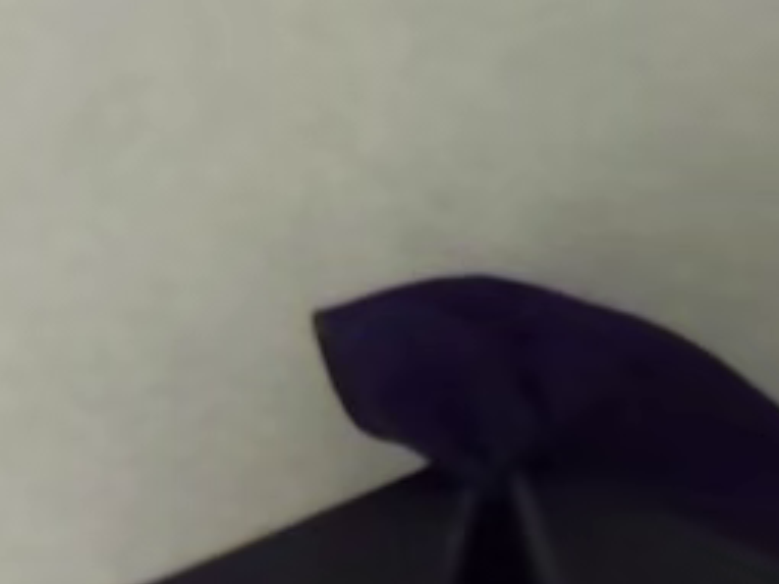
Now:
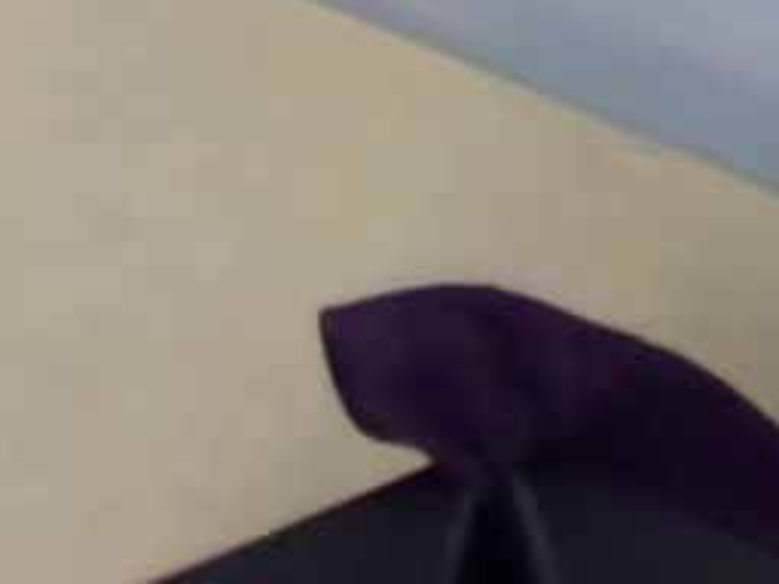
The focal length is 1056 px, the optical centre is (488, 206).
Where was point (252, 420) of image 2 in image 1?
out of view
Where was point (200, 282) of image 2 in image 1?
out of view
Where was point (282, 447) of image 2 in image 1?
out of view
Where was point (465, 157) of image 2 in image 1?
out of view
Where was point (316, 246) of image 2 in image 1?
out of view
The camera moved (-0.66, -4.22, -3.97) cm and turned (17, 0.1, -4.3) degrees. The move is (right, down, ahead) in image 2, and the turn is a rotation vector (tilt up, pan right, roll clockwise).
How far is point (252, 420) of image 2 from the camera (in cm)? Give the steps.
Same point in image 1: out of view, so can't triangulate
Estimated depth ≈ 21.4 cm
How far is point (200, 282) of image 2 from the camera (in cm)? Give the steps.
Same point in image 1: out of view, so can't triangulate
Estimated depth ≈ 22.9 cm
